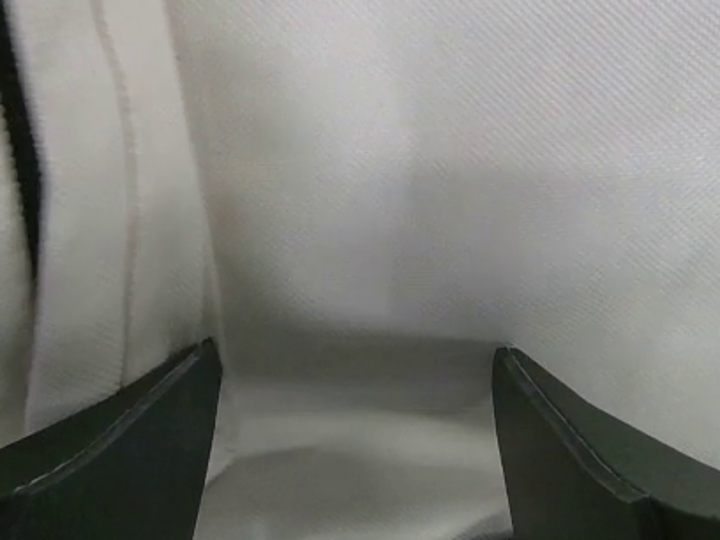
Measured from the camera, the spot at pixel (203, 473) is 5in away.
Looking through the camera, the spot at pixel (233, 25) is about 4in away.
Of the spot at pixel (4, 76) and the spot at pixel (196, 270), the one farther from the camera is the spot at pixel (196, 270).
The camera is separated from the spot at pixel (290, 112) by 5in.
